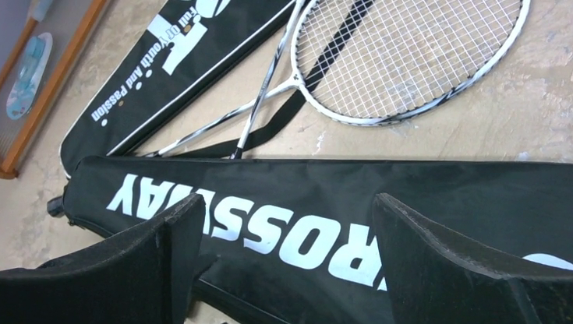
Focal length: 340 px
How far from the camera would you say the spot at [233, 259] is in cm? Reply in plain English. About 34.0 cm.
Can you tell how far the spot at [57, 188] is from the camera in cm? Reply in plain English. 54.5 cm, roughly.
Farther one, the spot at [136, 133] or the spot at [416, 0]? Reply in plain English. The spot at [136, 133].
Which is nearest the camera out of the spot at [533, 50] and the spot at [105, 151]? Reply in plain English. The spot at [533, 50], by the look of it.
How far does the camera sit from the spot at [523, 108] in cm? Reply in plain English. Estimated at 29.4 cm.
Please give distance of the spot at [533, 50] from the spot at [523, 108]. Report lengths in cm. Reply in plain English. About 5.6 cm apart.
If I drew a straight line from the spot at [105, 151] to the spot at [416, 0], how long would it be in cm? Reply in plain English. 44.6 cm or so.
